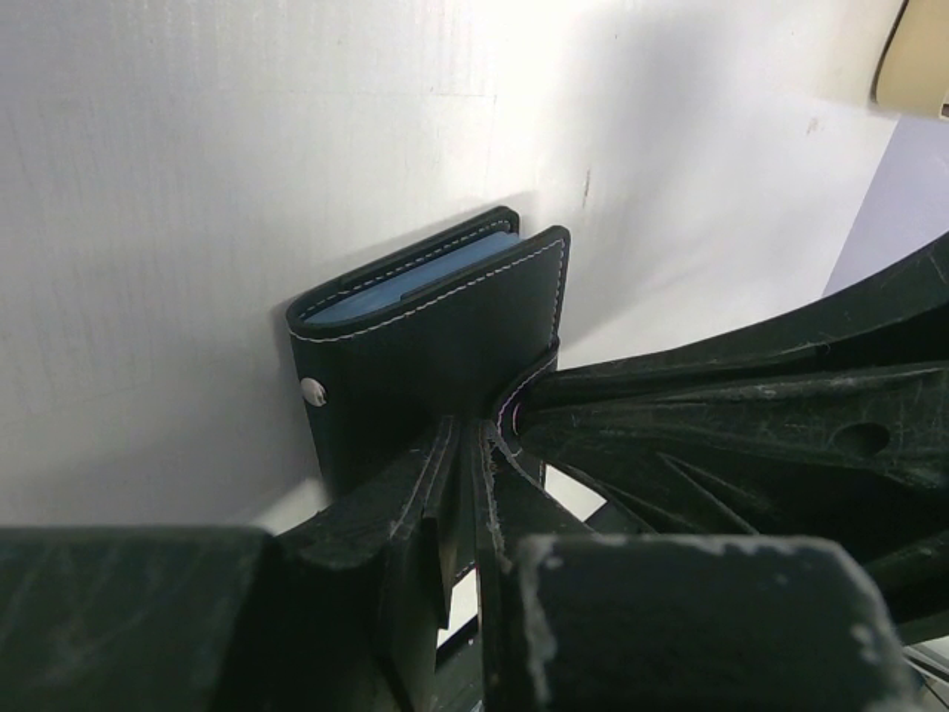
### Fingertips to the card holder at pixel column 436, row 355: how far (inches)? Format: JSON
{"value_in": 0.9}

